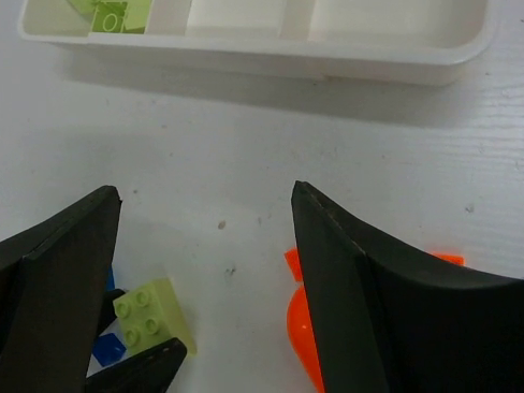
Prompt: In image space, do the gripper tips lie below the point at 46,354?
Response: no

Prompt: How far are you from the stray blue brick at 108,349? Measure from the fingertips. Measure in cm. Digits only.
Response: 17.6

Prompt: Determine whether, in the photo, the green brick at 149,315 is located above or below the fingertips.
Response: below

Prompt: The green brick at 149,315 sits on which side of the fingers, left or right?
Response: left

